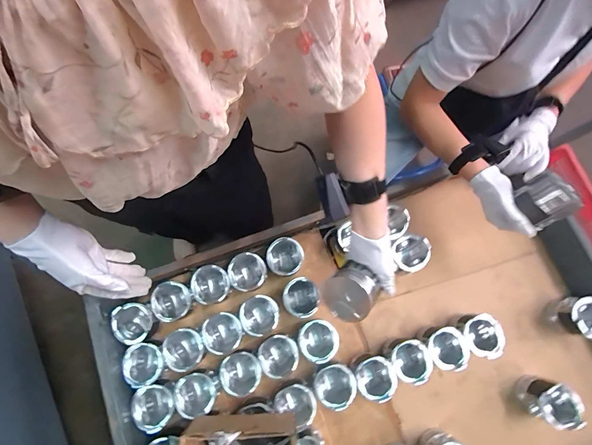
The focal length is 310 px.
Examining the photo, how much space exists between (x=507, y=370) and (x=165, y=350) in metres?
0.756

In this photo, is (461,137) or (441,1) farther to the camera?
(441,1)

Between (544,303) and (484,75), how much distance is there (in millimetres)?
551

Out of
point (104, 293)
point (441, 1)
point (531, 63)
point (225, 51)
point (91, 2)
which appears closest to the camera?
point (91, 2)

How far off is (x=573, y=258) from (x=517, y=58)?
0.496 m

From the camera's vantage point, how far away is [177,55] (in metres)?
0.181

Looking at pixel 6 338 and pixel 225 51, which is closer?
pixel 225 51

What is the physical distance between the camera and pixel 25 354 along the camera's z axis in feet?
3.407

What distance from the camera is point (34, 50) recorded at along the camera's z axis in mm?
168

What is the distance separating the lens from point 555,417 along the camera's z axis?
61.7cm

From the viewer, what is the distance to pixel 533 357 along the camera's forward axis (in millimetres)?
719

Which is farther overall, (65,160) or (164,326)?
(164,326)

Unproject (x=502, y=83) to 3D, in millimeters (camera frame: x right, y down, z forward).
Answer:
(417, -281, 625)

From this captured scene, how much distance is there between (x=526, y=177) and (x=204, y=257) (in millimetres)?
774

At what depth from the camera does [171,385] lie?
0.637 m

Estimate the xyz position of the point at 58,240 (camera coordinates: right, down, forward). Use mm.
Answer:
(-282, 22, 366)

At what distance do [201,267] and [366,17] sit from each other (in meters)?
0.568

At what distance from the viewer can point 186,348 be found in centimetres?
69.7

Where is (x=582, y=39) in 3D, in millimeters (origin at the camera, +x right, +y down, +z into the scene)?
(540, -343, 582)

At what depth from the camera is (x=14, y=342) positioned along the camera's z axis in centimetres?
102.4

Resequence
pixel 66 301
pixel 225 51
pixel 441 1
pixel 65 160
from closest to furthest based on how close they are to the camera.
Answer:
pixel 225 51
pixel 65 160
pixel 66 301
pixel 441 1

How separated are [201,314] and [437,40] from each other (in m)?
0.758

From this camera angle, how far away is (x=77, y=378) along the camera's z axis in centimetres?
119.9
